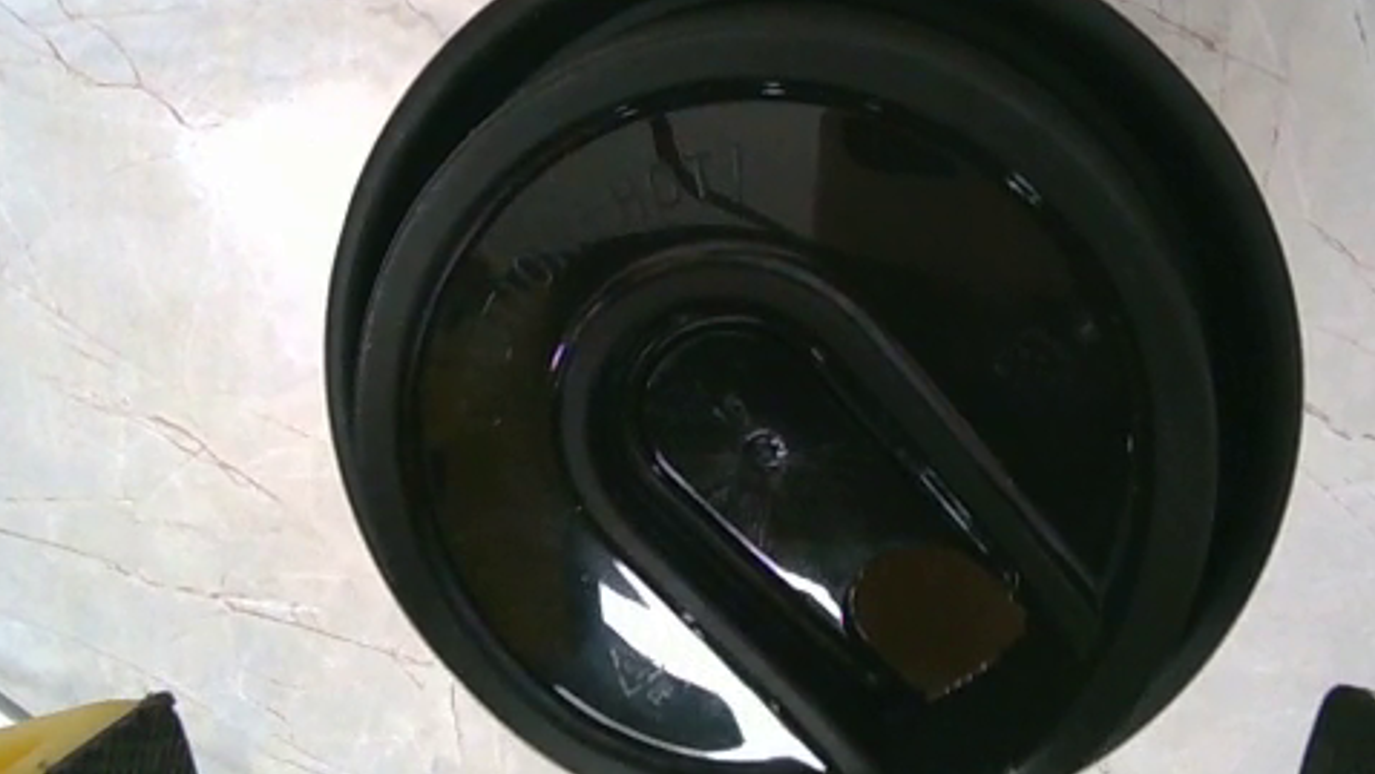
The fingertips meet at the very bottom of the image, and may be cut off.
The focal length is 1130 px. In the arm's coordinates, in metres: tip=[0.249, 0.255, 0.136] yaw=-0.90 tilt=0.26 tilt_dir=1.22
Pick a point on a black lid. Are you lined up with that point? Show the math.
Black lid: pixel (795, 438)
Going straight down, the gripper lands at: (753, 724)
Gap right in the picture ≈ 0.003 m
Gap up in the picture ≈ 0.025 m
Picture right, in the arm's axes = (cos(yaw), sin(yaw)) = (cos(-0.90), sin(-0.90)) = (0.622, -0.783)
Picture up, in the arm's axes = (-sin(yaw), cos(yaw)) = (0.783, 0.622)
Move = gap right · picture right + gap up · picture up = 0.003 · (0.622, -0.783) + 0.025 · (0.783, 0.622) = (0.021, 0.013) m
Target = tip + move = (0.249, 0.255) + (0.021, 0.013) = (0.270, 0.268) m
Length of the move = √(0.021² + 0.013²) = 0.025 m
Lined up (within 0.02 m)? 0.025 ≥ 0.02, so no
